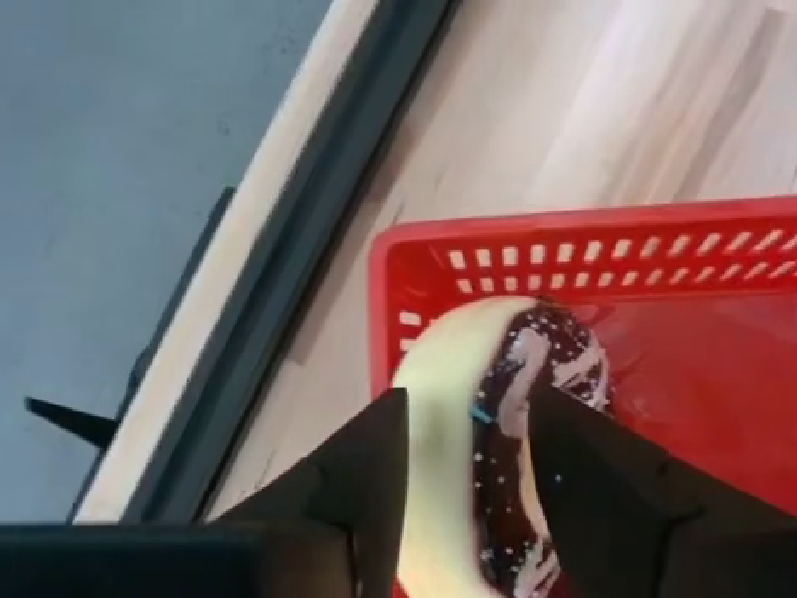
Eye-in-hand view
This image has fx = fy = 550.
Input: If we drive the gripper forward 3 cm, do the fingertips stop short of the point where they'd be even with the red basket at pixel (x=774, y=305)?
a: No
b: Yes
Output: b
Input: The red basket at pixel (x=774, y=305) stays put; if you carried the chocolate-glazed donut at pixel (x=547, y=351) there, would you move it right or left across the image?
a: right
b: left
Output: a
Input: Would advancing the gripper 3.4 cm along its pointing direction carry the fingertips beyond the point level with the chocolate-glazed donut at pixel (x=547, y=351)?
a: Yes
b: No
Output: a
